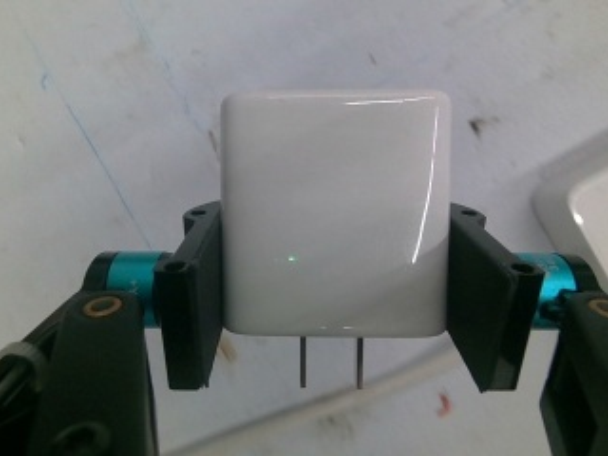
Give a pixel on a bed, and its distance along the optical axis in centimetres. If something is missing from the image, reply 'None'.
None
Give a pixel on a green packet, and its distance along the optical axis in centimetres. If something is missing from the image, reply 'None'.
None
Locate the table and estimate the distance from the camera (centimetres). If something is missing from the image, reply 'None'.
33,114, 22 cm
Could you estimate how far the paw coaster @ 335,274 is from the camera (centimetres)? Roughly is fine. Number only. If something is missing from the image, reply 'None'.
None
